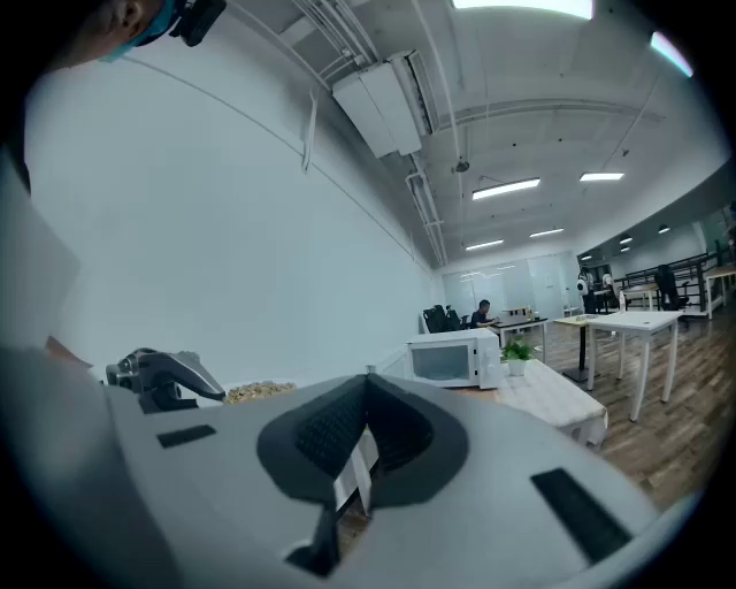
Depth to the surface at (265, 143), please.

approx. 62.7 cm

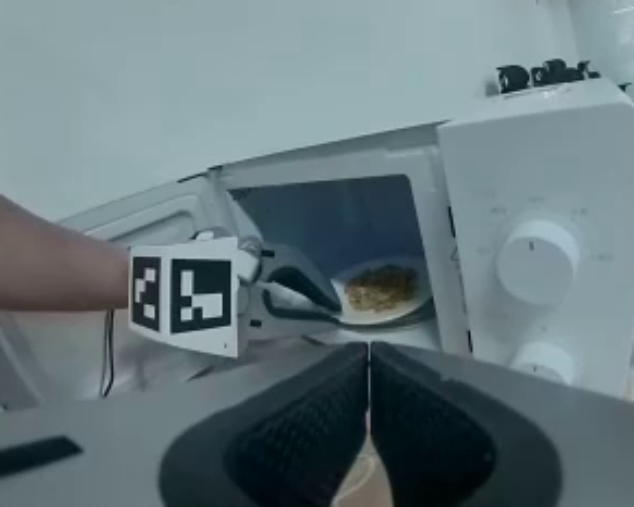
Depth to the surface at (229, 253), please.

approx. 25.6 cm

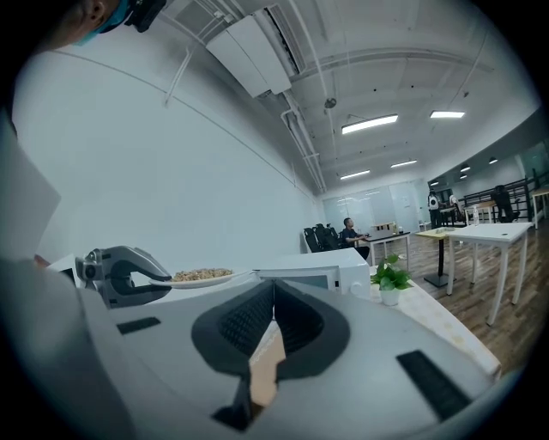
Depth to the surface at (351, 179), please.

approx. 490.2 cm

